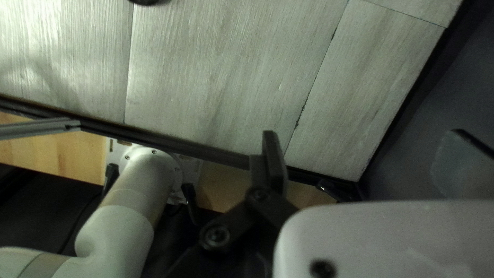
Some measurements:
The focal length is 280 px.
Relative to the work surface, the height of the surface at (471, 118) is 5 cm.
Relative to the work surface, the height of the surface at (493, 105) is 6 cm.
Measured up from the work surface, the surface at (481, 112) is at 5 cm.
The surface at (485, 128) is 7 cm above the work surface.
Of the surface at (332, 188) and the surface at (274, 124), the surface at (332, 188) is higher.
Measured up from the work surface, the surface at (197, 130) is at 0 cm.
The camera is 46 cm above the work surface.
